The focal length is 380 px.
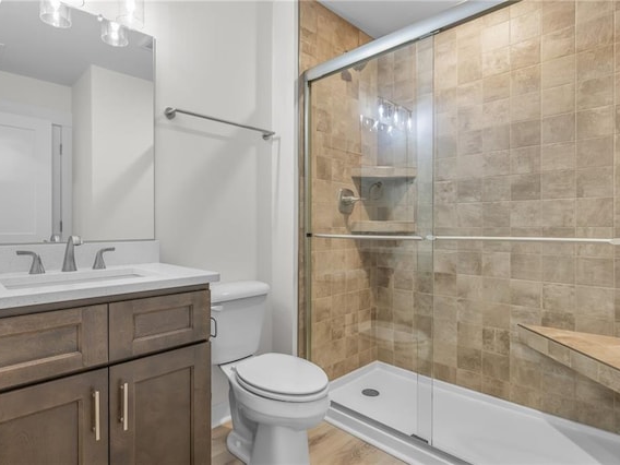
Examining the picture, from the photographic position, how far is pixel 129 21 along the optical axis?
1.65 meters

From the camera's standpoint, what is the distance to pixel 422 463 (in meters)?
1.70

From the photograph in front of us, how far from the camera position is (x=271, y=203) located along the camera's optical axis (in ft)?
7.38

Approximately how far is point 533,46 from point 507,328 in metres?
1.59

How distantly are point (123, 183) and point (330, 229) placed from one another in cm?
113

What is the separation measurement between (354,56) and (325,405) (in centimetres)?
173

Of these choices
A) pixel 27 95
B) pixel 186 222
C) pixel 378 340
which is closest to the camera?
pixel 27 95

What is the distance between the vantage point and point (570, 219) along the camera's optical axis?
6.72 ft

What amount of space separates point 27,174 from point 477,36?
2.47 m

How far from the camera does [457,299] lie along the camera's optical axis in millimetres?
2445

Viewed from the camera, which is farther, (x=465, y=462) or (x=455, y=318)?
(x=455, y=318)

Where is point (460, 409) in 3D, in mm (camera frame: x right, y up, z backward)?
(867, -1027, -2241)

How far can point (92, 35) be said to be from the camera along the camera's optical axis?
159cm

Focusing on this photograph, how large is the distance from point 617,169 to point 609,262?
1.49 feet

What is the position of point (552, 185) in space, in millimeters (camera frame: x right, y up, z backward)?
(1304, 256, -2096)

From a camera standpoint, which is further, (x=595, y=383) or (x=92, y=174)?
(x=595, y=383)

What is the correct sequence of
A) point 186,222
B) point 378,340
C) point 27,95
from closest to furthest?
point 27,95 → point 186,222 → point 378,340

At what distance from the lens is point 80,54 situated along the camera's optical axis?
1566 millimetres

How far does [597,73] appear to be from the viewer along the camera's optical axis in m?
1.94

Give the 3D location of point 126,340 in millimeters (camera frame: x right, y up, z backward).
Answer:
(-563, -328, -1152)

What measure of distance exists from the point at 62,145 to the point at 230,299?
3.13 feet

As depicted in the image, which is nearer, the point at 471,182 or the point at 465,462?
the point at 465,462

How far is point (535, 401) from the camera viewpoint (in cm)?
216
